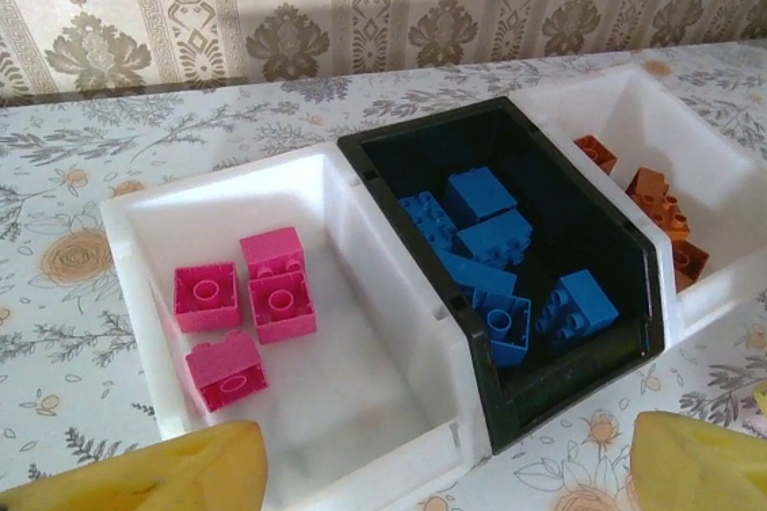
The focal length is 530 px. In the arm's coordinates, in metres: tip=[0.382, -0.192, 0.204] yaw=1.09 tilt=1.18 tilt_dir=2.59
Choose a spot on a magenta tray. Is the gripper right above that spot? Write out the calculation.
Magenta tray: at (149, 216)
Spot straight below the gripper: below the picture
Offset right in the picture ≈ -0.127 m
Offset up in the picture ≈ 0.145 m
Picture right, in the arm's axes = (cos(yaw), sin(yaw)) = (cos(1.09), sin(1.09)) = (0.462, 0.887)
Picture up, in the arm's axes = (-sin(yaw), cos(yaw)) = (-0.887, 0.462)
Move = offset right × picture right + offset up × picture up = -0.127 × (0.462, 0.887) + 0.145 × (-0.887, 0.462) = (-0.187, -0.046) m
New position = tip + move = (0.382, -0.192) + (-0.187, -0.046) = (0.195, -0.238) m
Length of the move = √((-0.187)² + (-0.046)²) = 0.193 m
Lined up (within 0.02 m)? 0.193 ≥ 0.02, so no
